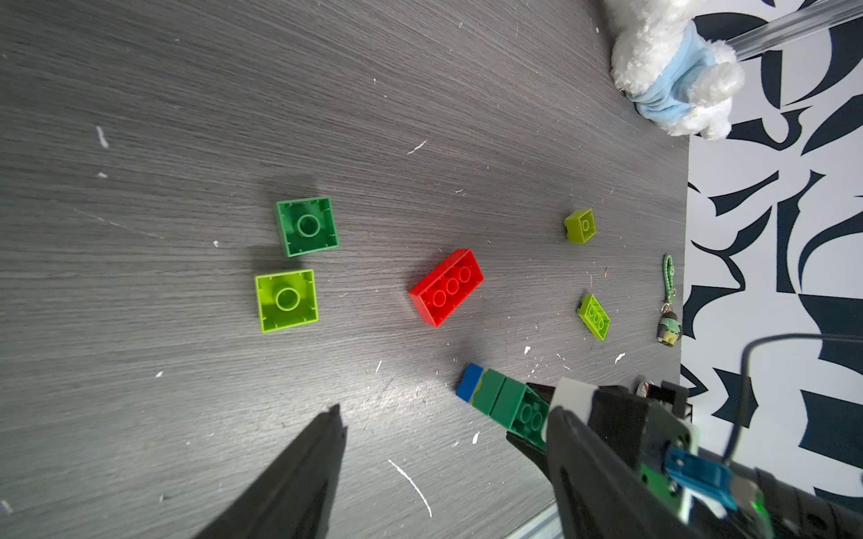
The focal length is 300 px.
Q: in this photo, which way does the small lime brick @ (580, 226) have to slide to end up at the dark green square brick @ (307, 226): right or left?
A: left
Q: Must the gripper travel right to line up horizontally with the lime square brick @ (286, 300), which stays where it is? Return a boolean.
A: false
Q: Is the part-built carrot on the right-hand or left-hand side of the dark green square brick @ (307, 226) in this picture?
A: right
Q: Do the gripper's fingertips sit more than 30 inches away from the lime oblong brick @ (593, 315), measured in a straight line? Return a boolean.
A: false
Q: Using the lime square brick @ (286, 300) as the origin, is the part-built carrot up or down along the image's vertical axis?
A: down
Q: Considering only the vertical axis of the image, is the small lime brick @ (580, 226) down or up from the lime oblong brick @ (593, 315)?
A: up
Q: Benchmarked against the lime square brick @ (286, 300), is the small lime brick @ (580, 226) farther or closer from the viewer's standpoint?
A: farther
Q: If a person carried the dark green square brick @ (307, 226) to the small lime brick @ (580, 226), would they be moving it farther from the camera or closer to the camera?
A: farther
